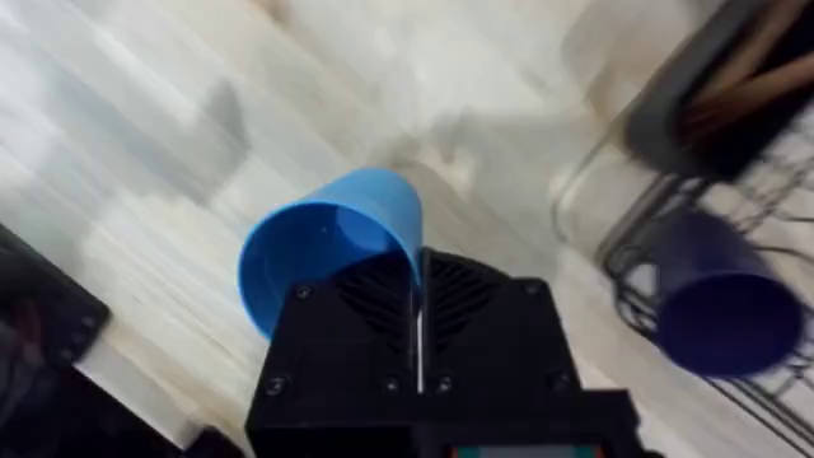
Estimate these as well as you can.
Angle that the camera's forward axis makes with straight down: 13 deg
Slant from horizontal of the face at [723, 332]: 73 deg
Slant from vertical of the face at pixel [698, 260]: 4 deg
